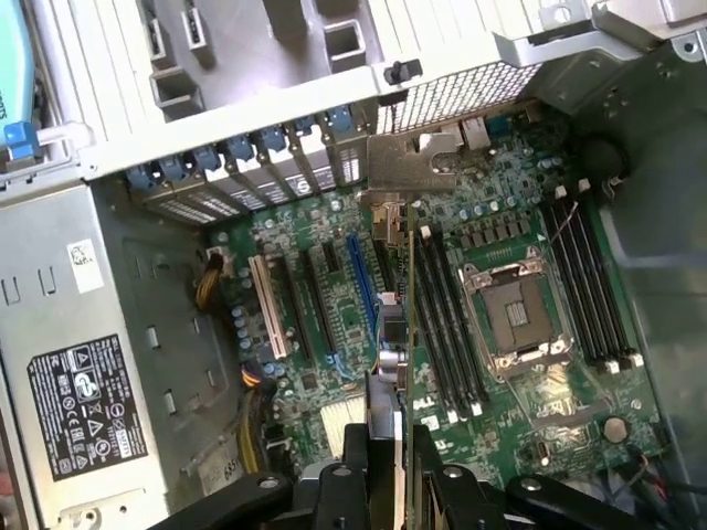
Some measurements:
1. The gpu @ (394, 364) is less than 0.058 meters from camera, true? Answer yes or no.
No
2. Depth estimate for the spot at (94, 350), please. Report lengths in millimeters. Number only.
220
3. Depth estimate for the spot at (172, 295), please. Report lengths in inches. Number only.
11.4
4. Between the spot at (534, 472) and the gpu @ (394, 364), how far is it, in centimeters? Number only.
28.5
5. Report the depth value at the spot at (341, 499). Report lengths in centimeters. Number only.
8.6
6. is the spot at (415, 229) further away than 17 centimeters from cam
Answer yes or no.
Yes
